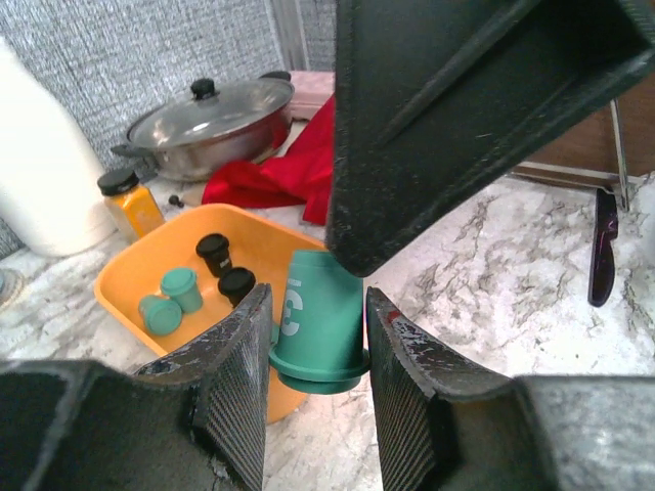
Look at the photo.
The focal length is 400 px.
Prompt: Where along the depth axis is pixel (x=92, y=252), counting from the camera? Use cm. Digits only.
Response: 52.8

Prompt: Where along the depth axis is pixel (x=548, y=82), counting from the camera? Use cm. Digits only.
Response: 8.3

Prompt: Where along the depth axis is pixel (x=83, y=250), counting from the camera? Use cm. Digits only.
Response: 53.0

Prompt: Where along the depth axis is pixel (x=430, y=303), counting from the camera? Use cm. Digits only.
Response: 38.4

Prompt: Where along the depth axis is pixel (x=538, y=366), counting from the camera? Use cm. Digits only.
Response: 31.9

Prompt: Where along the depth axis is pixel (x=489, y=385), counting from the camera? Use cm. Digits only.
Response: 6.3

